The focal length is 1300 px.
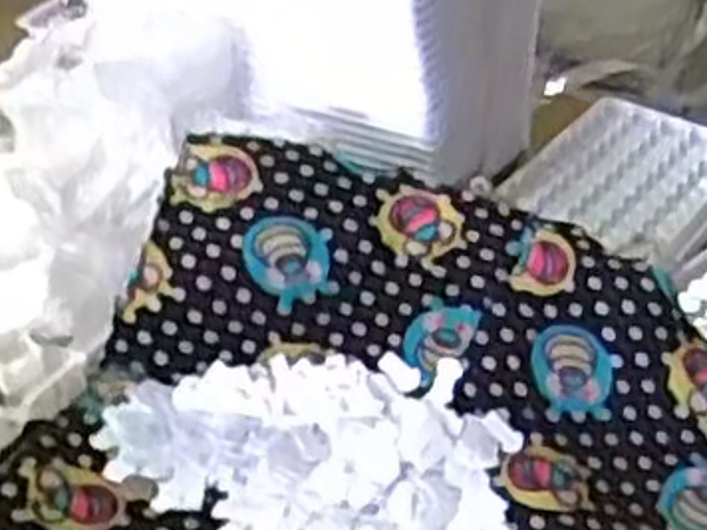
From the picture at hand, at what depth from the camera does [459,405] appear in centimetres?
48.4

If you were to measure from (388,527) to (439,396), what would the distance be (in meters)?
0.06

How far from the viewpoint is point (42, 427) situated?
0.49 m

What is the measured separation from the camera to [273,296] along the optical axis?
19.73 inches

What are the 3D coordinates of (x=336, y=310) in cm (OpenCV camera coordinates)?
(-0.6, 1.8, 50.4)

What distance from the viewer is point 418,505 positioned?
18.01 inches

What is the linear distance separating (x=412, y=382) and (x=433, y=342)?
17 mm

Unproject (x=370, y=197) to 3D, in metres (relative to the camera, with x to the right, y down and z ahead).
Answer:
(0.007, -0.026, 0.518)

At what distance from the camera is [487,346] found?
0.49m

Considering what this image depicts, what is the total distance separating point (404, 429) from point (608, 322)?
8.6 centimetres

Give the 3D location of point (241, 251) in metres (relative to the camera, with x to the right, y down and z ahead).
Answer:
(-0.041, -0.005, 0.504)

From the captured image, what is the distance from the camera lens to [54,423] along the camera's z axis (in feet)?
1.61

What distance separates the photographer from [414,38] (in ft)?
1.74

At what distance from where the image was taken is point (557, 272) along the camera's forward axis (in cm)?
49.5

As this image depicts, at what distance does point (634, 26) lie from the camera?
1.66m

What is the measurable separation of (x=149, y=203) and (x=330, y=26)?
0.11 metres

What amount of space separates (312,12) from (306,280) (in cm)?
12.4

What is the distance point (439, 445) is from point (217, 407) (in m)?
0.08
